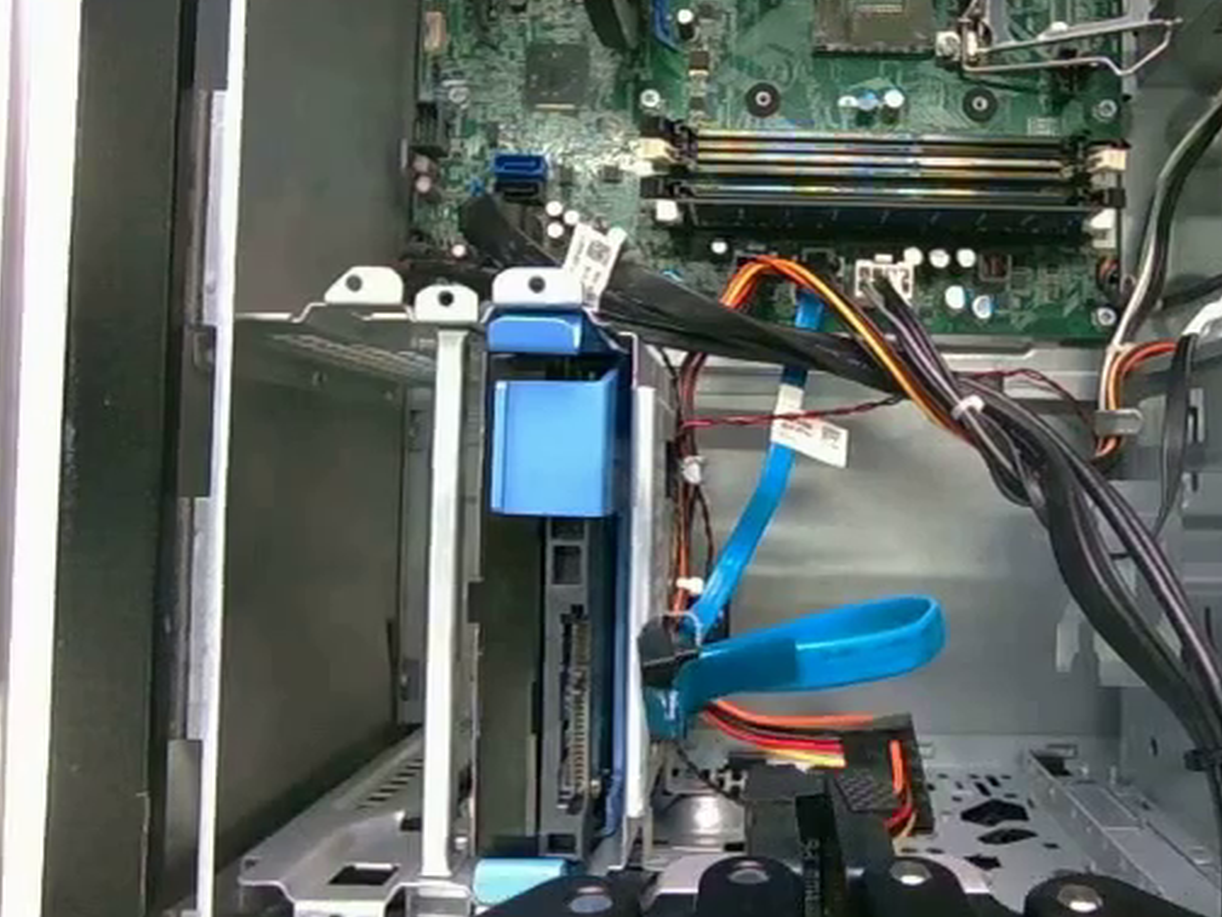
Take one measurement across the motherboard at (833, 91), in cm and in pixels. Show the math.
Physical span ~ 24.3 cm
Edge pixels: (418, 88), (1124, 94)
Apparent span = sqrt((1124 - 418)**2 + (94 - 88)**2) = 706 px
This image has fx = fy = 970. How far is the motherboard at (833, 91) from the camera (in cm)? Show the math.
Distance = focal length * physical span / apparent span = 970 * 24.3 / 706 = 33.4 cm
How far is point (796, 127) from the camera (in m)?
0.331
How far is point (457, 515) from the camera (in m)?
0.190
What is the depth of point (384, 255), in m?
0.299
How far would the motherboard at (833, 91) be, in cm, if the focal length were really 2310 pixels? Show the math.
Distance = focal length * physical span / apparent span = 2310 * 24.3 / 706 = 79.5 cm
